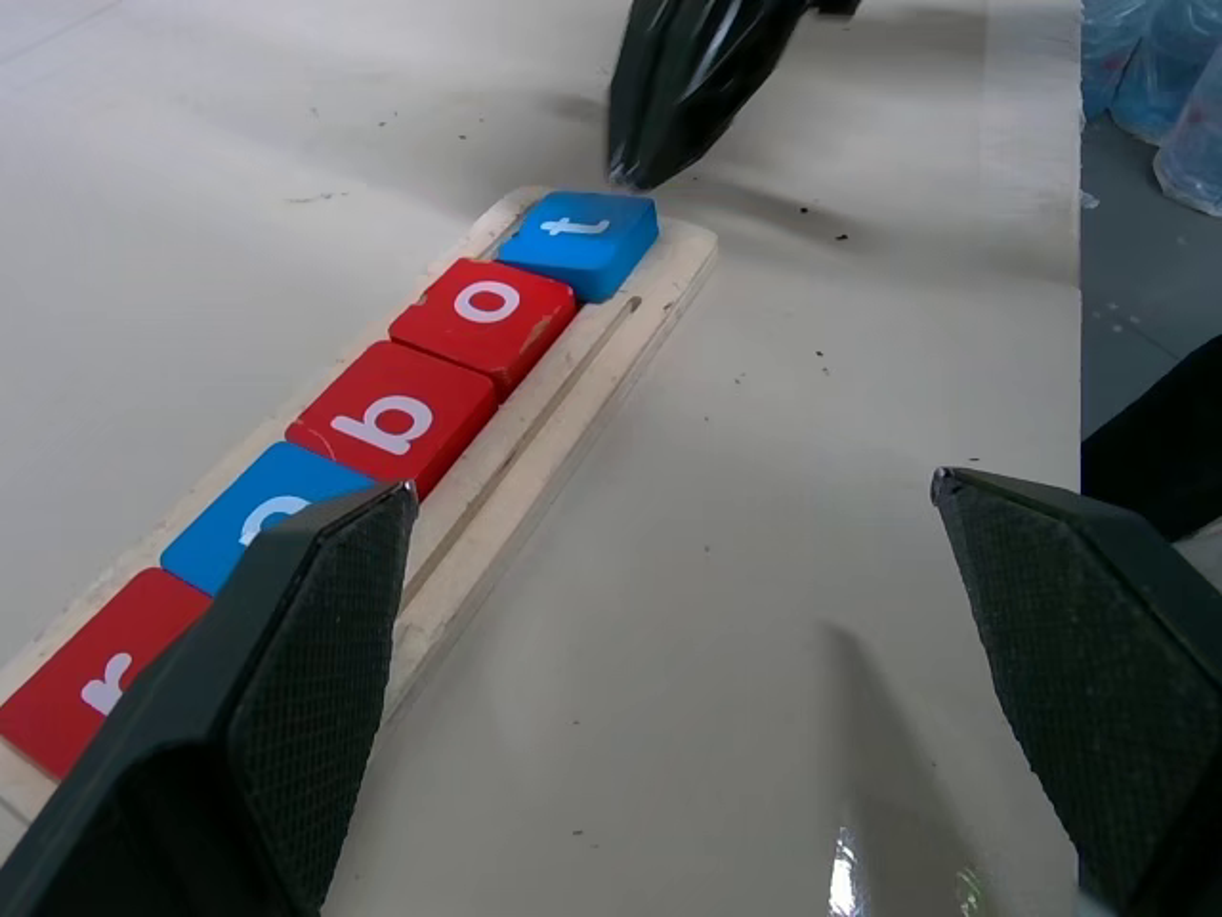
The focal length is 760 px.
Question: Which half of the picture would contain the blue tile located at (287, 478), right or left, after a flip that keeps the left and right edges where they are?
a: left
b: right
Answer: a

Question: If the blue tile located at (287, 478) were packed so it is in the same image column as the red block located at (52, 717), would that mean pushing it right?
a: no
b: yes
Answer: a

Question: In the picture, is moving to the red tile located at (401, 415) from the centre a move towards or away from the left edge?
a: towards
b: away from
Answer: a

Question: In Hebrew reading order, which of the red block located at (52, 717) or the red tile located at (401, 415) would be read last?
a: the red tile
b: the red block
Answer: b

